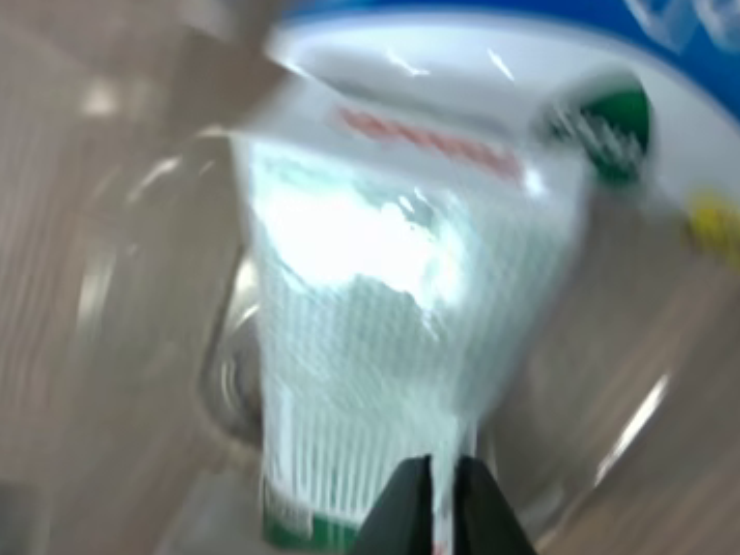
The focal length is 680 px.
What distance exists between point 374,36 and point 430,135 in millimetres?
18

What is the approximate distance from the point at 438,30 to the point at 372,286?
4.2cm

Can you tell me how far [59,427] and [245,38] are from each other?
13.3cm

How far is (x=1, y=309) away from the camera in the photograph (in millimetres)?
196

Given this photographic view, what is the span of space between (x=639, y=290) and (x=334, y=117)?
90mm

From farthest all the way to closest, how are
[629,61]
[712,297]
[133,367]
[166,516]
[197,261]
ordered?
[166,516]
[133,367]
[197,261]
[712,297]
[629,61]

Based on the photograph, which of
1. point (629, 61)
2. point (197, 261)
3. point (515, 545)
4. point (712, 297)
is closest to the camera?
point (515, 545)

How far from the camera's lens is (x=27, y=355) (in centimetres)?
20.2

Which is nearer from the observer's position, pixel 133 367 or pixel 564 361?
pixel 564 361

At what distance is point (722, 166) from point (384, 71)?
0.059 m

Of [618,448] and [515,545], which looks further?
[618,448]

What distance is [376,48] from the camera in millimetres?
108

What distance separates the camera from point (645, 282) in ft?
0.511

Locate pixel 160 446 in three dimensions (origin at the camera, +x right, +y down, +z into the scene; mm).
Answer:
(-61, 49, 208)

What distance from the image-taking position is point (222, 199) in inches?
6.52

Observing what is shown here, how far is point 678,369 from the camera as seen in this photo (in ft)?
0.540

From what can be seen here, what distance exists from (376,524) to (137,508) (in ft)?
0.564

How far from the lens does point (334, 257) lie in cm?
11.0

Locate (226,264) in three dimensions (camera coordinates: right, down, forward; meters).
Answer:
(-0.035, -0.004, 0.174)

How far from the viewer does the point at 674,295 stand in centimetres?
15.6

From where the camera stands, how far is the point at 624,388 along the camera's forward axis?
0.170m

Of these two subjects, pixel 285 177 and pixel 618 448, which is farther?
pixel 618 448

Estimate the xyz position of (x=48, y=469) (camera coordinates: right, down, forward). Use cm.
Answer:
(-9.8, 5.9, 22.2)
